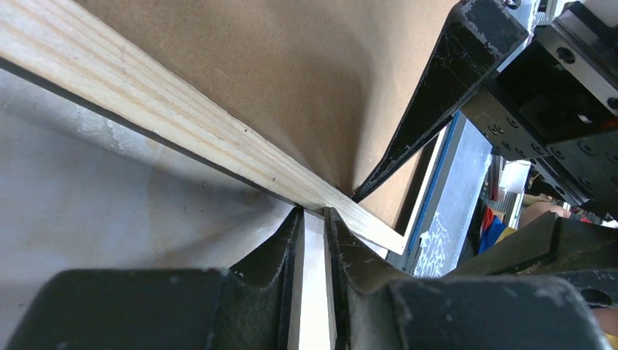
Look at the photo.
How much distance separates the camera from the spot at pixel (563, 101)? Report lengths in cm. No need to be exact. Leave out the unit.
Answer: 12
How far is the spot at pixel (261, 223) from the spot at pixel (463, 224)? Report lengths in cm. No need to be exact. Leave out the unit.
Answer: 67
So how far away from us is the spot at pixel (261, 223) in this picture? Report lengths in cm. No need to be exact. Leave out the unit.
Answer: 14
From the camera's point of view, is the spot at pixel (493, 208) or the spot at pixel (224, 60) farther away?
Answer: spot at pixel (493, 208)
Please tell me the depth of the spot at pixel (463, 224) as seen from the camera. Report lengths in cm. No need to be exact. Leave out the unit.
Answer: 70
